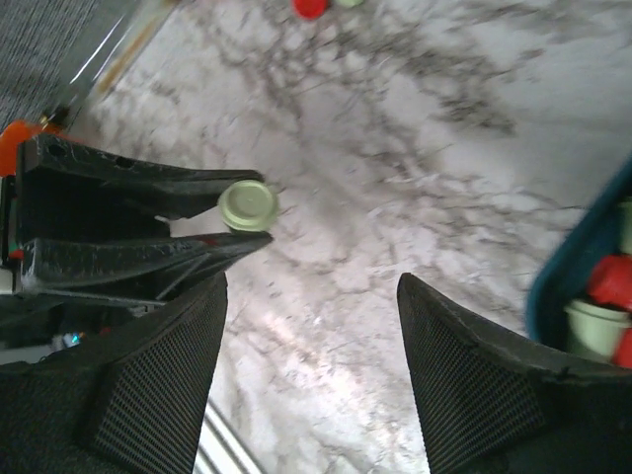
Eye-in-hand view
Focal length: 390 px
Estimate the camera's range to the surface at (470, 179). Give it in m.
0.324 m.

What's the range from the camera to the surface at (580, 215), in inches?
11.2 in.

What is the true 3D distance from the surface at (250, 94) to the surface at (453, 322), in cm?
40.9 cm.

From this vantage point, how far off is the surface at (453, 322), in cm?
9.6 cm.

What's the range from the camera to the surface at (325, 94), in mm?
397 mm.

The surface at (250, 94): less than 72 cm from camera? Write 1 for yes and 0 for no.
1

